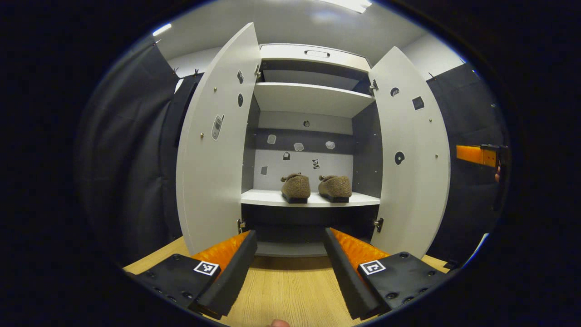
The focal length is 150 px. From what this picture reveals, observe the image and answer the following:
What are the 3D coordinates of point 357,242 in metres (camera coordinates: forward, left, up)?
(0.106, -0.062, -0.079)

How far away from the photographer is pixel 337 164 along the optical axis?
2.470ft

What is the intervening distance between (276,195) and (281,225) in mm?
270

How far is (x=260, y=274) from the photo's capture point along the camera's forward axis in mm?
437

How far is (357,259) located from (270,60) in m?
0.74

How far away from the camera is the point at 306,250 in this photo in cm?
49.1

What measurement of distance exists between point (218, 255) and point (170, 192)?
1.02 metres

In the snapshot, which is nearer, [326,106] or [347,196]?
[347,196]

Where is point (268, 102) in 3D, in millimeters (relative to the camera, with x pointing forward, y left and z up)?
(637, 104, 349)

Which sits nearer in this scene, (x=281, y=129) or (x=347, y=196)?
(x=347, y=196)

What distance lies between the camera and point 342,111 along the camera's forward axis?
0.68m

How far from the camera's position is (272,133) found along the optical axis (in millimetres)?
733

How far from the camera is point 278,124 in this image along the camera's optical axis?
2.414 ft

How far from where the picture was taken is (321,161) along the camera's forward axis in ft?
2.45

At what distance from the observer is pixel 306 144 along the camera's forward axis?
2.443 feet

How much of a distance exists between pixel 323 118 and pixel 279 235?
2.365 feet

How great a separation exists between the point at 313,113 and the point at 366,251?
0.78 metres

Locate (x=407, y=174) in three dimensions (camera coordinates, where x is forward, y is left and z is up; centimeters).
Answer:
(33.5, -35.6, -2.8)

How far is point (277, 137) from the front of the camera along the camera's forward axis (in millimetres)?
735

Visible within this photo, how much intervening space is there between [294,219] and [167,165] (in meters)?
0.92
